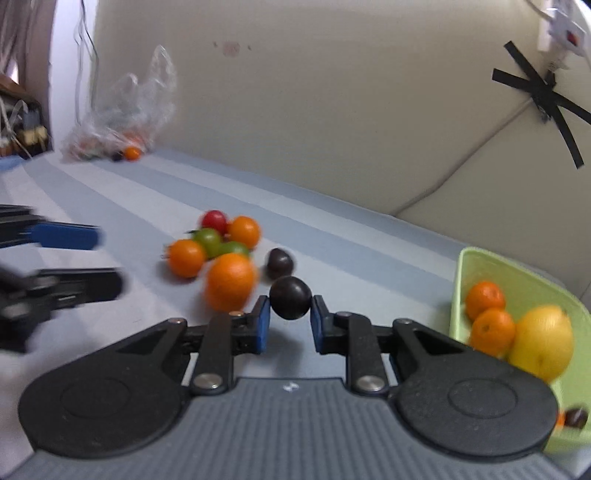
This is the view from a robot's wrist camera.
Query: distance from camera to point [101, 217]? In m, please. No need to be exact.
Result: 0.27
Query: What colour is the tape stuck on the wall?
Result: Black
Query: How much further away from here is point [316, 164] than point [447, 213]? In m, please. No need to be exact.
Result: 0.06
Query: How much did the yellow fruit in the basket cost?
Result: The photo can't show its price.
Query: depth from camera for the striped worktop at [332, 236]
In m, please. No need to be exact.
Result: 0.31
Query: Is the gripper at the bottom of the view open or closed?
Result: Partly open, with a gap between the fingertips
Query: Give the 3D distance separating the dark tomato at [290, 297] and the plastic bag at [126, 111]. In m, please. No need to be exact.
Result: 0.54
